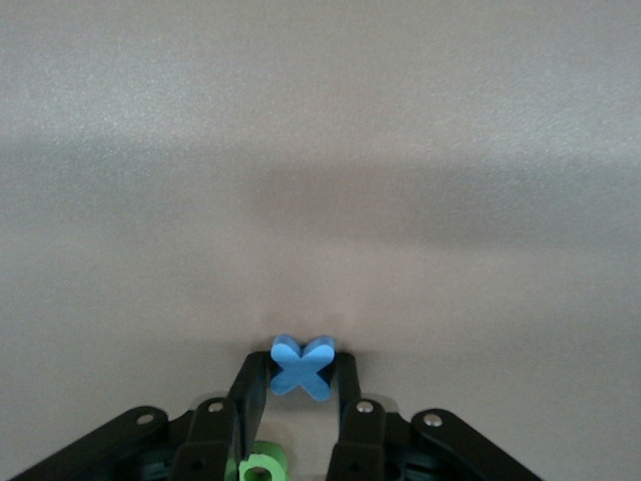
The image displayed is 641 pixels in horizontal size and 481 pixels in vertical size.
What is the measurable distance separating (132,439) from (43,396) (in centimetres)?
9.5

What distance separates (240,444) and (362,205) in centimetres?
9.0

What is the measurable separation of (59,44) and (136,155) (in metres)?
0.04

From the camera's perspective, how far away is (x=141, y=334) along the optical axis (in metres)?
0.16

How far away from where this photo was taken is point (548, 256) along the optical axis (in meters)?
0.14

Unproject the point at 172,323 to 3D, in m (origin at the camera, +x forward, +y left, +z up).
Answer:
(0.155, 0.060, -0.031)

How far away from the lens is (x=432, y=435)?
4.06 inches

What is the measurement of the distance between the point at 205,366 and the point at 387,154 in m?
0.11

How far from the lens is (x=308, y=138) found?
0.452ft

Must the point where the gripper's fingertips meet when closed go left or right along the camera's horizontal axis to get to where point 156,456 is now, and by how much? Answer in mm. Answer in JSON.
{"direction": "left", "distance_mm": 35}

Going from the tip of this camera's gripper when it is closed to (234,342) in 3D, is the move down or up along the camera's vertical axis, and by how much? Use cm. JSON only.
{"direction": "up", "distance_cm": 2.3}

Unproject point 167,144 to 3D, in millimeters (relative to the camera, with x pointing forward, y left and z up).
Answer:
(140, 56, 36)

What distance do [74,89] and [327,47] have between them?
9.1 cm

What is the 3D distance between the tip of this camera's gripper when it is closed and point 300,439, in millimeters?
21

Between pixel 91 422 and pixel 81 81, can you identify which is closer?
pixel 81 81

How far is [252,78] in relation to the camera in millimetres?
134

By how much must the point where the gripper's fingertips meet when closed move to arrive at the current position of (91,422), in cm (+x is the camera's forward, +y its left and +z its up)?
(0.2, 9.0, -1.4)

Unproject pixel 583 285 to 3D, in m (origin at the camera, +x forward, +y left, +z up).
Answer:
(0.146, -0.098, -0.015)

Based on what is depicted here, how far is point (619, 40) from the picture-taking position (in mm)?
128

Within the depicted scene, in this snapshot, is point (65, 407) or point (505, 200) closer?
point (505, 200)

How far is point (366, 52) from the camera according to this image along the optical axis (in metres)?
0.13

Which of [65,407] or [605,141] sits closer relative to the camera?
[605,141]

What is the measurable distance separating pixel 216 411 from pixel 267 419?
0.176 ft

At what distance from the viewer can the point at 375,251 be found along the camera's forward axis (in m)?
0.15

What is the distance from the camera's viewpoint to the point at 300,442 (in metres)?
0.17
